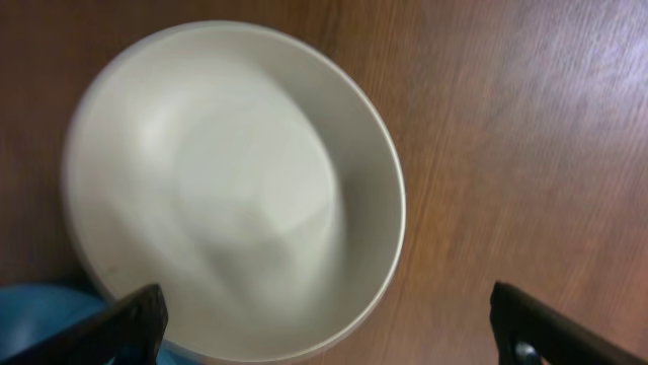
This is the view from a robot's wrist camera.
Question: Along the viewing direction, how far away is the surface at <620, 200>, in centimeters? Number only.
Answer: 20.1

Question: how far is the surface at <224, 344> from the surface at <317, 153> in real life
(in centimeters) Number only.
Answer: 14.0

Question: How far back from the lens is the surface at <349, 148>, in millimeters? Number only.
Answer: 215

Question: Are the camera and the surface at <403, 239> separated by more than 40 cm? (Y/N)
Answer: N

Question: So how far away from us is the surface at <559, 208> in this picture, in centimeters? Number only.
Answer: 20.7

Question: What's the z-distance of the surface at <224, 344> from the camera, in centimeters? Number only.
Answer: 21.6

